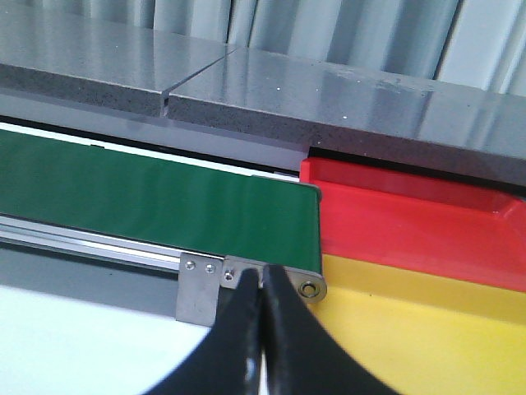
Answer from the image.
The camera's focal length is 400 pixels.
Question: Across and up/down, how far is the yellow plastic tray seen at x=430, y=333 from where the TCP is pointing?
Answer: 147 mm right and 178 mm down to line up with the yellow plastic tray.

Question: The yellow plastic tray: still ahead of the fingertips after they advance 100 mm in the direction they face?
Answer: Yes.

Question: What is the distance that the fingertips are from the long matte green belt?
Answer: I'd put it at 297 mm.

